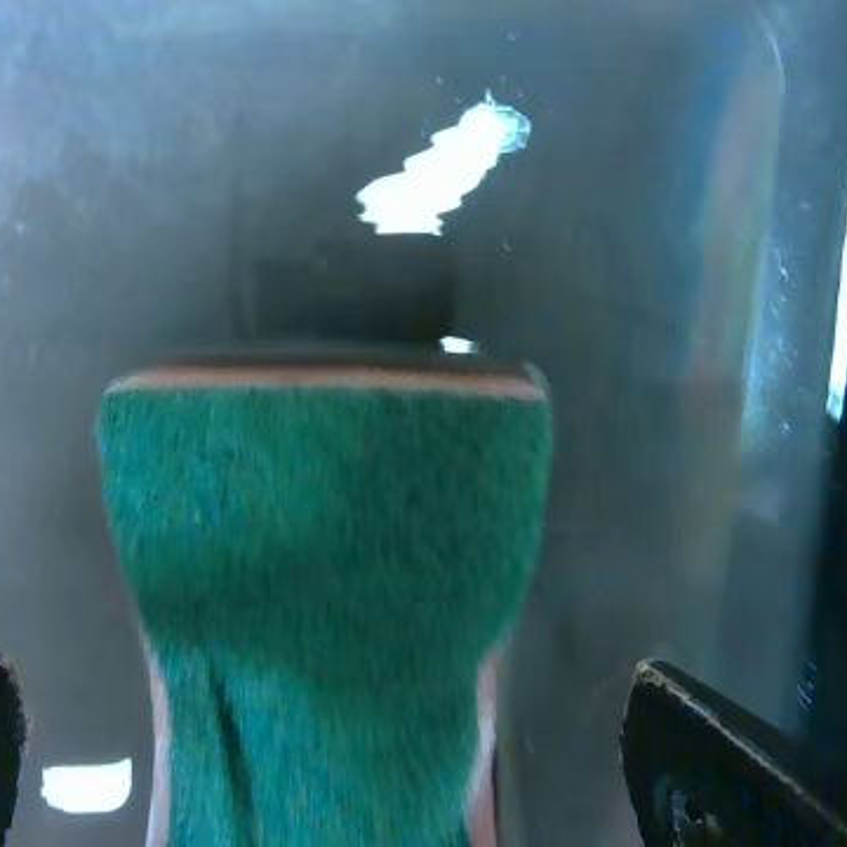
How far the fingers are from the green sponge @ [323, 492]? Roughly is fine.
Approx. 3 centimeters.
